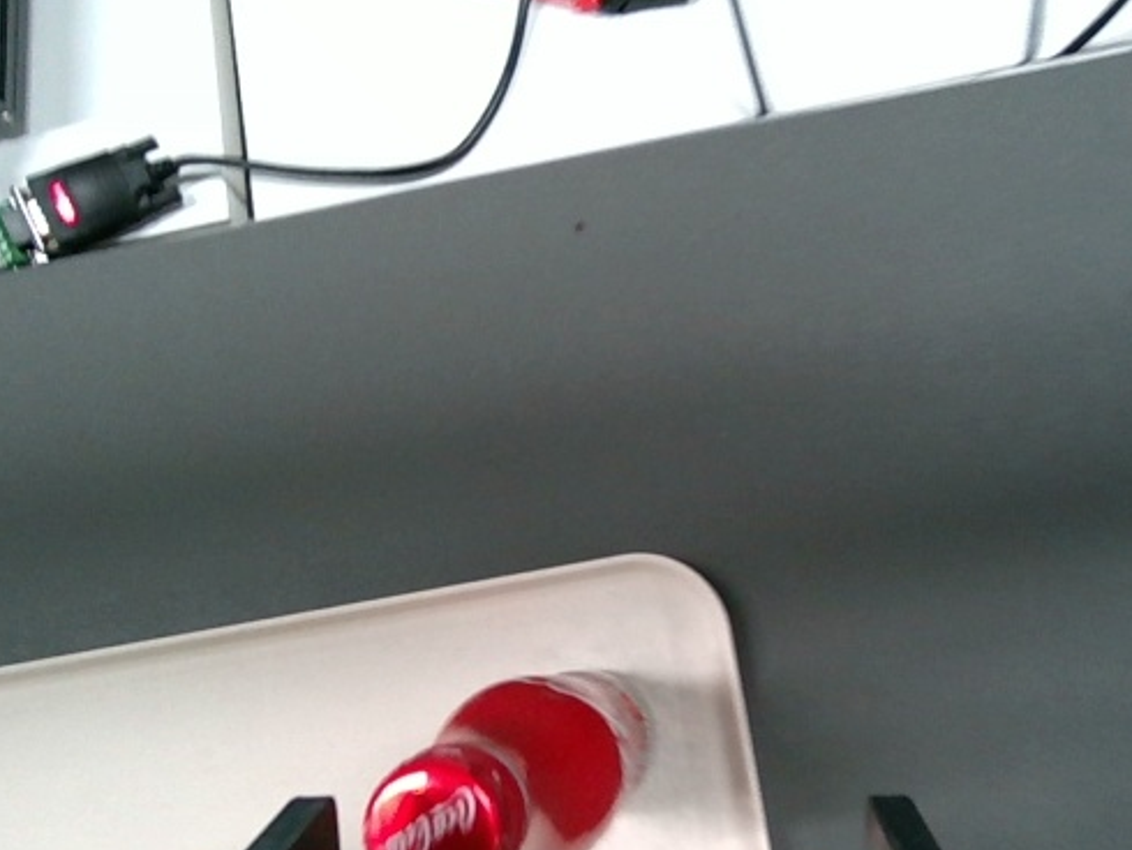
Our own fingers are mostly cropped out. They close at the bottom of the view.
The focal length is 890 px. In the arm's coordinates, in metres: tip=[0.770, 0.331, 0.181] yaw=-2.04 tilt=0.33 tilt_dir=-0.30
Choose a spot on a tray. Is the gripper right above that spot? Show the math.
Tray: at (132, 763)
Going straight down, the gripper lands at: (636, 767)
Gap right in the image: about -0.205 m
Gap up in the image: about -0.005 m
Image right, in the arm's axes = (cos(yaw), sin(yaw)) = (cos(-2.04), sin(-2.04)) = (-0.452, -0.892)
Image up, in the arm's axes = (-sin(yaw), cos(yaw)) = (0.892, -0.452)
Move = gap right * image right + gap up * image up = -0.205 * (-0.452, -0.892) + (-0.005) * (0.892, -0.452) = (0.088, 0.185) m
Goal = tip + move = (0.770, 0.331) + (0.088, 0.185) = (0.858, 0.516) m
Distance to move = sqrt(0.088^2 + 0.185^2) = 0.205 m
Lined up (within 0.02 m)? 0.205 >= 0.02, so no
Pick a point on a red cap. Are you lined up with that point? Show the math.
Red cap: at (447, 821)
Going straight down, the gripper lands at: (636, 767)
Gap right in the image: about -0.027 m
Gap up in the image: about -0.001 m
Image right, in the arm's axes = (cos(yaw), sin(yaw)) = (cos(-2.04), sin(-2.04)) = (-0.452, -0.892)
Image up, in the arm's axes = (-sin(yaw), cos(yaw)) = (0.892, -0.452)
Move = gap right * image right + gap up * image up = -0.027 * (-0.452, -0.892) + (-0.001) * (0.892, -0.452) = (0.011, 0.025) m
Goal = tip + move = (0.770, 0.331) + (0.011, 0.025) = (0.781, 0.356) m
Distance to move = sqrt(0.011^2 + 0.025^2) = 0.027 m
Lined up (within 0.02 m)? 0.027 >= 0.02, so no
